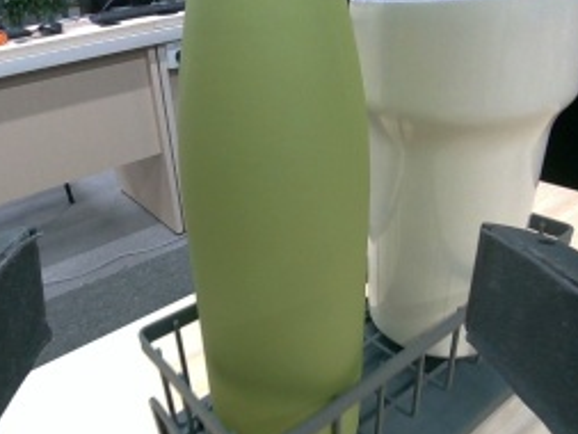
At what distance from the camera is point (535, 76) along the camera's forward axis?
8.03 inches

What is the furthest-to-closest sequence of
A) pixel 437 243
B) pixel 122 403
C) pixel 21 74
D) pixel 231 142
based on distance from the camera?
pixel 21 74 → pixel 122 403 → pixel 437 243 → pixel 231 142

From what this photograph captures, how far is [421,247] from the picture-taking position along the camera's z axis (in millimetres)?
257

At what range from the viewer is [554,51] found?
7.92 inches

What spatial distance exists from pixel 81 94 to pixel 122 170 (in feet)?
2.28

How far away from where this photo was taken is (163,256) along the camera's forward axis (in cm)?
165.8

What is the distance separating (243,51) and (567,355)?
0.10 metres

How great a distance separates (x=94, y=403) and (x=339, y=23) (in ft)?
0.97

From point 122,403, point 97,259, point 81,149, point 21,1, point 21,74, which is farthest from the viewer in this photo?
point 21,1

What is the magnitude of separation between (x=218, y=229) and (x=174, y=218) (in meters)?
1.67

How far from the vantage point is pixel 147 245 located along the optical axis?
1.73m

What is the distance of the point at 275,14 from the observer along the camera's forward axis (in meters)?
0.14

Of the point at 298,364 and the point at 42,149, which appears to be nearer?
the point at 298,364

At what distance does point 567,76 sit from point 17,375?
0.22 metres

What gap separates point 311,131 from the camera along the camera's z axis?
0.480 ft

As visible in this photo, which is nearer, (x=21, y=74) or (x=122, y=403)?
(x=122, y=403)

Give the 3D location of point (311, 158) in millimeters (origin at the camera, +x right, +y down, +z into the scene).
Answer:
(6, -17, 150)

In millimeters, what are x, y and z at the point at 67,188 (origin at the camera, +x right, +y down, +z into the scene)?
(-990, -127, 2101)

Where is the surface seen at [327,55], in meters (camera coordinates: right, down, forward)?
(0.011, -0.046, 0.143)

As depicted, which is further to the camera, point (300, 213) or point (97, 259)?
point (97, 259)

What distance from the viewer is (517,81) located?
20.3 cm

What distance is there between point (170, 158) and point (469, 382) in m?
1.47

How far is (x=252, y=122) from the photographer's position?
142 mm
